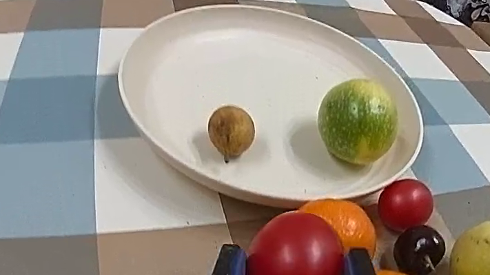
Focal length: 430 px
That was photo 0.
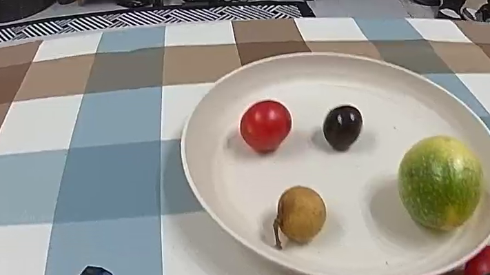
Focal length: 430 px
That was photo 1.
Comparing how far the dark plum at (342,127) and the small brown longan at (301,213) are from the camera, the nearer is the small brown longan.
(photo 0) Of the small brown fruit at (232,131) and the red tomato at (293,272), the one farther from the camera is the small brown fruit.
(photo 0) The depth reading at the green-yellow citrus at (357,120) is 23.2 cm.
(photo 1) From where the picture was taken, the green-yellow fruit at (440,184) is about 20.4 cm away.
